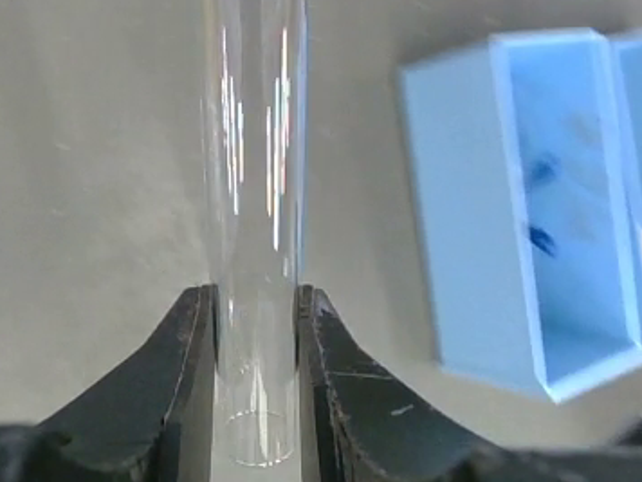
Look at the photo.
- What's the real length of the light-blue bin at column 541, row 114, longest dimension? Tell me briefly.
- Judging from the image, the light-blue bin at column 541, row 114 is about 166 mm long.
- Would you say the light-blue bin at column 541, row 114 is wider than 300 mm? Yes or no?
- no
